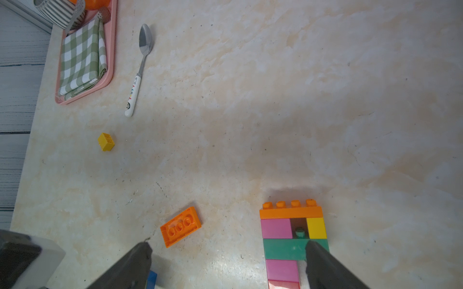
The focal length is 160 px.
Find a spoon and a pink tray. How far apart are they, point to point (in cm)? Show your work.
Spoon: at (145, 39), depth ≈ 32.7 cm
Pink tray: at (110, 26), depth ≈ 39.2 cm
Offset across the image ≈ 13.9 cm
Depth offset = 39.2 - 32.7 = 6.5 cm
Distance = sqrt(offset across the image^2 + depth offset^2) = sqrt(13.9^2 + 6.5^2) = 15.3 cm
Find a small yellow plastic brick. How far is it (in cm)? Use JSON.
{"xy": [105, 141], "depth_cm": 32.9}
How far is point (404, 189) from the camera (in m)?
0.166
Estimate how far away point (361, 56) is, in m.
0.197
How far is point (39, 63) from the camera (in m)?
0.534
